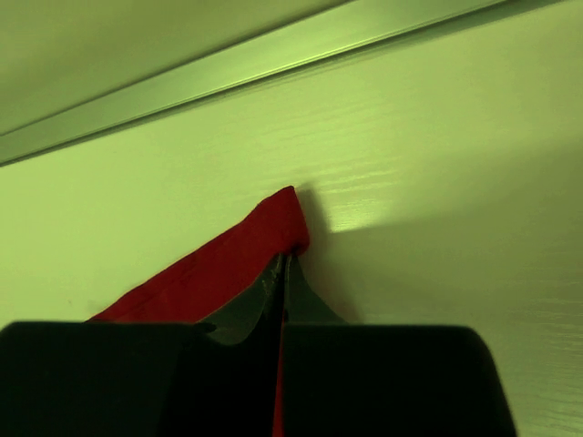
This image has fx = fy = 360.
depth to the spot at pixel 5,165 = 256 mm
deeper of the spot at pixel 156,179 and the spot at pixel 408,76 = the spot at pixel 156,179
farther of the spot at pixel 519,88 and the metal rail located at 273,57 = the metal rail located at 273,57
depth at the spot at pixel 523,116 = 120 mm
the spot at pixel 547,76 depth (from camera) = 117 mm
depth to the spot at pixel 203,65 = 174 mm
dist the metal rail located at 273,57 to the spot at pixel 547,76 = 104 mm
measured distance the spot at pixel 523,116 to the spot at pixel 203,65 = 140 mm
